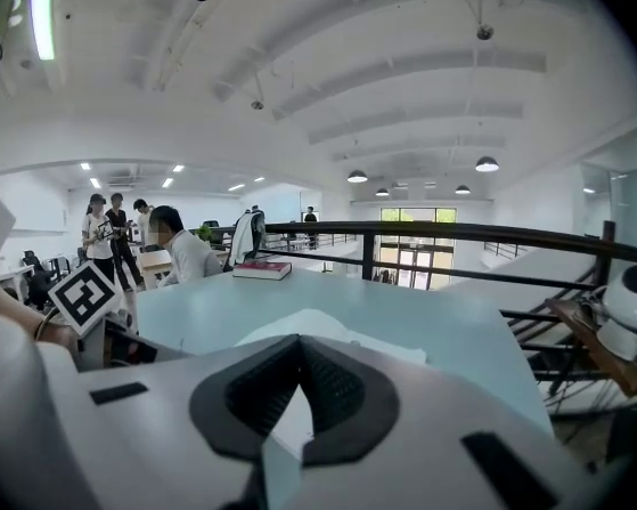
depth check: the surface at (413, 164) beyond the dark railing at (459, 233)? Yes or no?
yes
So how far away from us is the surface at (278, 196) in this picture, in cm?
579.5
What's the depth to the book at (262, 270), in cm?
80.2
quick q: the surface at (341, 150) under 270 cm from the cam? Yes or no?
no
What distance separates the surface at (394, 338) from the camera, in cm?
36.9
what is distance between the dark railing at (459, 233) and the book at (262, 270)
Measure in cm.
95.1
